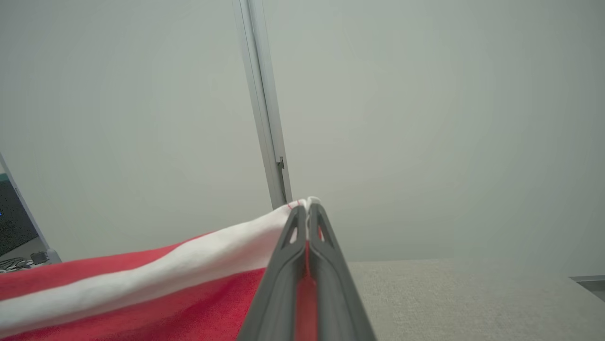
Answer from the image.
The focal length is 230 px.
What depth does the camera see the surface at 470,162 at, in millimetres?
I'd say 555 mm.
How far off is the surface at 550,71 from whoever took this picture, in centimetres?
That's 46.9 cm.
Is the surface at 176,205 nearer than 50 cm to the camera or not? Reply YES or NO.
NO
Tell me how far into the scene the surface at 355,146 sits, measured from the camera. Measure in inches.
It's roughly 23.3 in from the lens.
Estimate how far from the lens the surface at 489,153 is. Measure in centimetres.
The surface at 489,153 sits about 54.0 cm away.
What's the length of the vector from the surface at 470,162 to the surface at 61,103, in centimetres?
I'd say 117.0 cm.
